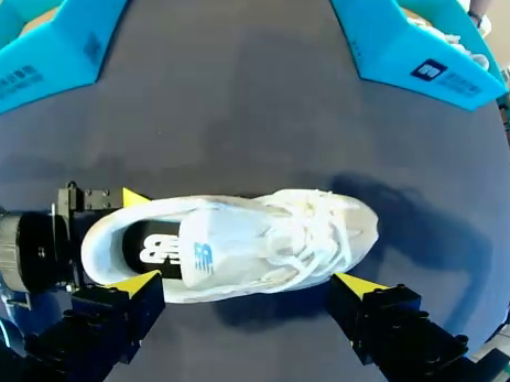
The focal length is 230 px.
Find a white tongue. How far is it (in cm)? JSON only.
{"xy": [223, 244], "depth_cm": 17.1}
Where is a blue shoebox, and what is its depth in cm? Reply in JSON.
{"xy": [369, 19], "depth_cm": 23.6}
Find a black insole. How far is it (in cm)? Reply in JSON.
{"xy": [149, 242], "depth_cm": 20.9}
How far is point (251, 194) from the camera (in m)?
0.27
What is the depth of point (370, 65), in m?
0.27
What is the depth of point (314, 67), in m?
0.30
